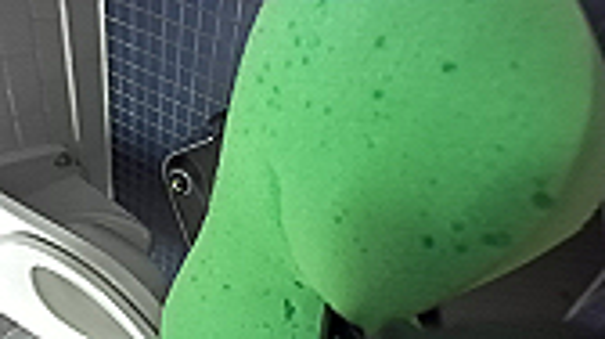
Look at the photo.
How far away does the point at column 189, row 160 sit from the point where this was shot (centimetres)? It's 58.3 centimetres away.
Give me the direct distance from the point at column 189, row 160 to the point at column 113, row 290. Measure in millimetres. I get 300 millimetres.
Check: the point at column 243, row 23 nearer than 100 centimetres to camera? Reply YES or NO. YES
